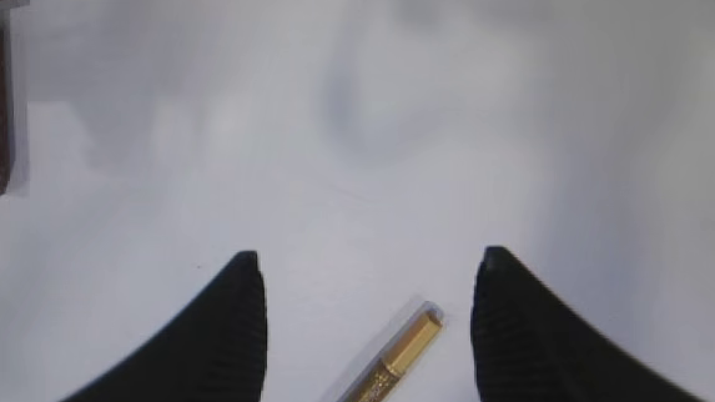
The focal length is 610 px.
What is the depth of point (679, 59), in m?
0.283
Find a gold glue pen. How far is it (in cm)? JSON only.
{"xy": [377, 391], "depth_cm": 30.3}
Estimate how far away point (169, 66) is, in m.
0.304
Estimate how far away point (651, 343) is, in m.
0.300
